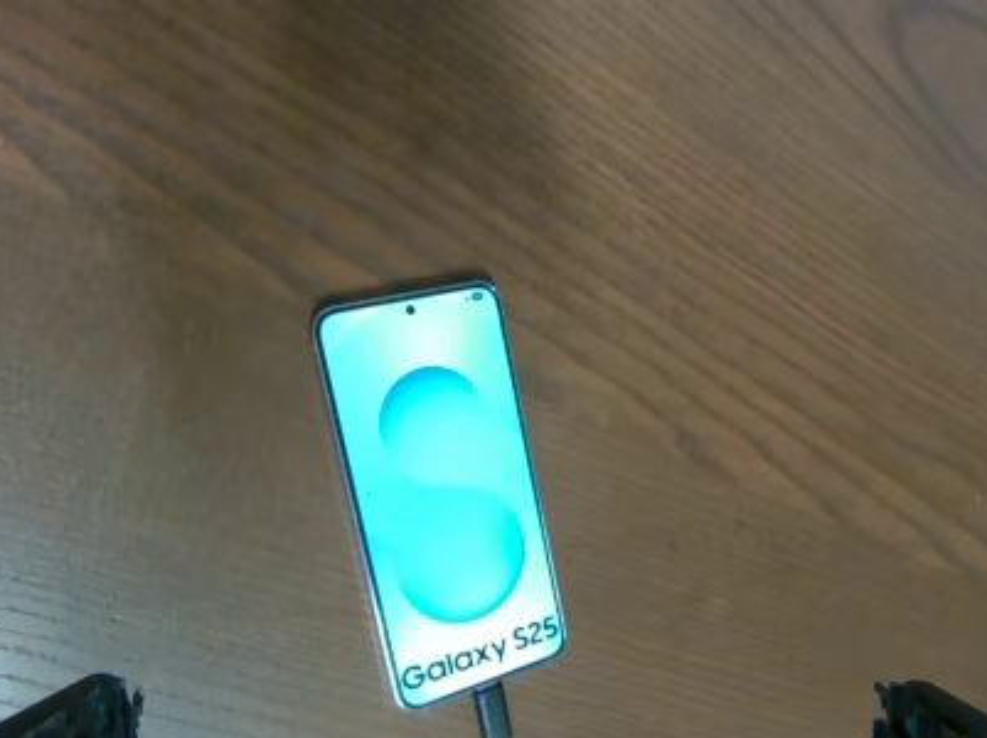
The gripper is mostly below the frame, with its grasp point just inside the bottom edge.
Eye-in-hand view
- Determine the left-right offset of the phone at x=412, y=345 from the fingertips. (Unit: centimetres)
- Seen from the wrist camera, the phone is offset from the fingertips by 3.1cm left.
